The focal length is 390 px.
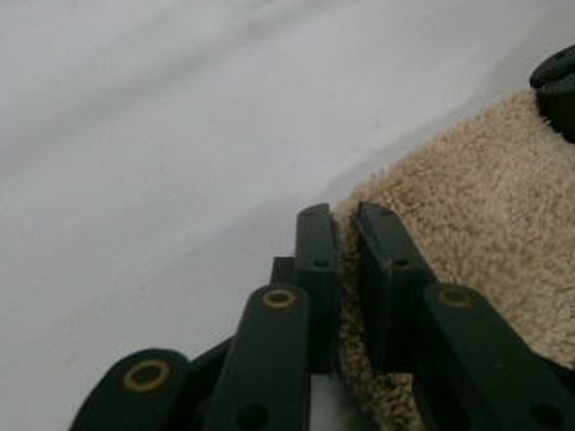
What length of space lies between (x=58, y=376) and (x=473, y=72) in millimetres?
169

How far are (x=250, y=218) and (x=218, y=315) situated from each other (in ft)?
0.10

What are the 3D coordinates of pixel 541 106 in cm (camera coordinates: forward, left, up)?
(11.9, -8.0, 3.4)

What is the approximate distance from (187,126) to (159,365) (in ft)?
0.28

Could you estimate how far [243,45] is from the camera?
142 millimetres

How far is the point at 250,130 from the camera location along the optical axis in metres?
0.13

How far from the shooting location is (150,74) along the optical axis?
13.2 cm

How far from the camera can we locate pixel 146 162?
11.9cm

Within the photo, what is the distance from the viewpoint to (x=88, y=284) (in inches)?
4.04

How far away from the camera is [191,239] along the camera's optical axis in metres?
0.11

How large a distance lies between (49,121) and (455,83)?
0.464ft

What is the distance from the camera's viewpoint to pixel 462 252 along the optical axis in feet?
0.31

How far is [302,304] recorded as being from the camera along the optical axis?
6.6 cm

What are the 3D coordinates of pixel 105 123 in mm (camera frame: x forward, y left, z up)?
(123, 57, 29)

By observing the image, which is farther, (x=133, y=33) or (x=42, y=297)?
(x=133, y=33)
